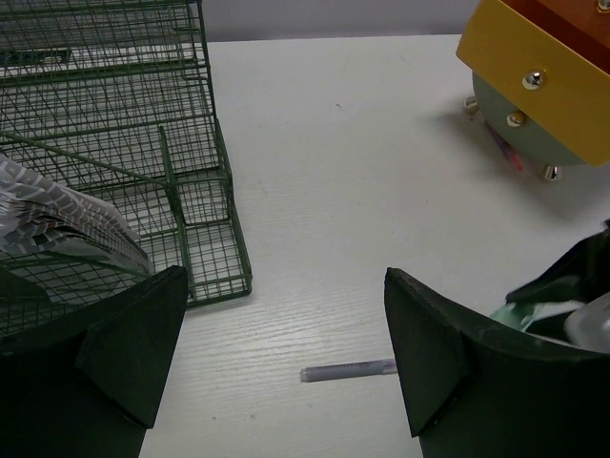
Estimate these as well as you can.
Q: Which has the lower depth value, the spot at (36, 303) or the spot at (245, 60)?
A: That would be the spot at (36, 303).
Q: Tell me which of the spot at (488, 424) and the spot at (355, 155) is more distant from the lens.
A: the spot at (355, 155)
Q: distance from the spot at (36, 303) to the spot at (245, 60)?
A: Just about 0.451 m.
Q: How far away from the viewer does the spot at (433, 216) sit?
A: 0.470 m.
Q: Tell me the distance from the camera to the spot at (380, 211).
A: The spot at (380, 211) sits about 0.467 m away.
